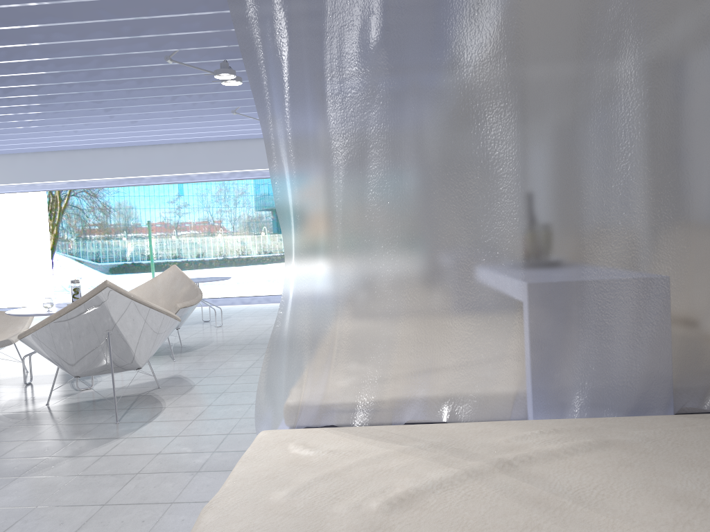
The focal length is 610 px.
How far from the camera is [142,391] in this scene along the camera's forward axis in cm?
394

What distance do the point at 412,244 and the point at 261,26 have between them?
78cm

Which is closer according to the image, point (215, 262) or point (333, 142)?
point (333, 142)

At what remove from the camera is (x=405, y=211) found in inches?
69.3

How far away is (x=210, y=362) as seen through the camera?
15.8ft

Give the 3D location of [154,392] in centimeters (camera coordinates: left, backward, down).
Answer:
(127, -390, 80)

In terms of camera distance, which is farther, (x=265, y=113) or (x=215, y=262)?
(x=215, y=262)

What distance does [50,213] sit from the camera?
36.3 feet

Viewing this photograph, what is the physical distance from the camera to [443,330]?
1811 mm

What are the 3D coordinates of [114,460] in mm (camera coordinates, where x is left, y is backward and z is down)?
(1041, -2665, 846)

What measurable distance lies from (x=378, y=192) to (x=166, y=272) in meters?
4.23

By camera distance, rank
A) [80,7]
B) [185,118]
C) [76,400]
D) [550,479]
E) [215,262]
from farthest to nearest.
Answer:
[215,262], [185,118], [80,7], [76,400], [550,479]

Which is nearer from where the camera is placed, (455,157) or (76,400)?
(455,157)

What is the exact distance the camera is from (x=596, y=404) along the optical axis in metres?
1.77

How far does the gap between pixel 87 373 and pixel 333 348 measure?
2.20 meters

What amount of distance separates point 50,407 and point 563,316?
3.13 m

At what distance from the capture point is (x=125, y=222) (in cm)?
1100

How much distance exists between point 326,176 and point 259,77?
0.36 m

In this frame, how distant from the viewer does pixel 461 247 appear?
180 cm

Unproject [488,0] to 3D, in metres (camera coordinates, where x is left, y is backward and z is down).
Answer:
(-0.37, -1.72, -0.74)

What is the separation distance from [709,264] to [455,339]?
751 millimetres

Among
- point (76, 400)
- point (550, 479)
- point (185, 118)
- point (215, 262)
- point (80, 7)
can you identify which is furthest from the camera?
point (215, 262)

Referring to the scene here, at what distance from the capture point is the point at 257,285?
10929 millimetres
